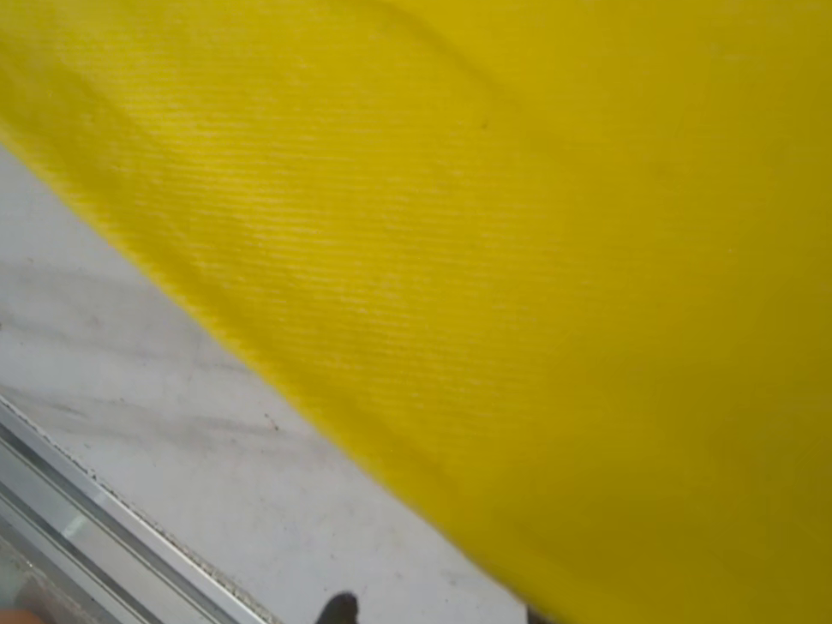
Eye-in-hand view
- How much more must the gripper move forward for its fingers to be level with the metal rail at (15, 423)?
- about 0.088 metres
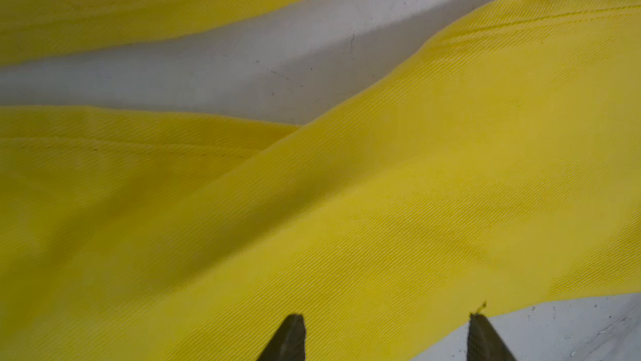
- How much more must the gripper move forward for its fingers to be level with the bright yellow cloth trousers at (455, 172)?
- about 0.076 metres
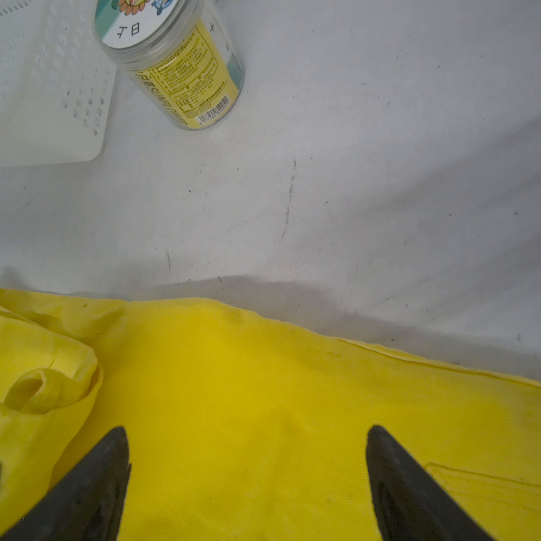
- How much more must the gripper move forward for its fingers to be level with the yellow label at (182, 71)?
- about 0.187 metres
